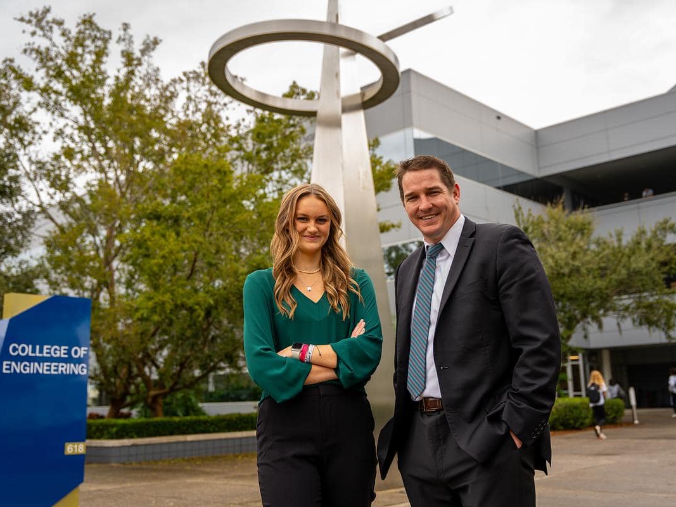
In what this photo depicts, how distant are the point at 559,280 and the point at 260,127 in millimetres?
11094

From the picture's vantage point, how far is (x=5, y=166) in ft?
52.8

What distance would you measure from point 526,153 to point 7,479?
30681 millimetres

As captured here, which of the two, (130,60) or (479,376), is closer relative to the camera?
(479,376)

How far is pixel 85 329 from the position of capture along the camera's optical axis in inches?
240

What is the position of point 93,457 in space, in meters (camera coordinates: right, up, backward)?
(-5.03, -4.20, -13.73)

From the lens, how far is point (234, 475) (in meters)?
10.9

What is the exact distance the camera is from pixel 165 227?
13.0 m

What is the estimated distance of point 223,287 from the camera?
13.2m

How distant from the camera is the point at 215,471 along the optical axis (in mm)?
11697

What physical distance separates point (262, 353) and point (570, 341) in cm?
3128

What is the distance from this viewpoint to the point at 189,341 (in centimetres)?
1428

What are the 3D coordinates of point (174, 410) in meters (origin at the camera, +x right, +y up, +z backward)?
(-4.68, -4.51, -19.09)

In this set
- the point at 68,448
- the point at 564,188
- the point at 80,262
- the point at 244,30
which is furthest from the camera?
the point at 564,188

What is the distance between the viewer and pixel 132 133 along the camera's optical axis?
15.5 m

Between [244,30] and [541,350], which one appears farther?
[244,30]

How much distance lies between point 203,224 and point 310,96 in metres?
5.31

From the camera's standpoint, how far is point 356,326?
2835mm

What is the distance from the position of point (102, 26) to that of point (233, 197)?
6.59 meters

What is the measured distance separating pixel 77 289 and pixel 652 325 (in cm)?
1895

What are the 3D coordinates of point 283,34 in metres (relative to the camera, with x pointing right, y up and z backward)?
(-0.59, 2.36, -7.18)

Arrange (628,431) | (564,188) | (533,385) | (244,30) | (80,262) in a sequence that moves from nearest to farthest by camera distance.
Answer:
(533,385)
(244,30)
(80,262)
(628,431)
(564,188)

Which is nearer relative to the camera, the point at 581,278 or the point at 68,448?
the point at 68,448
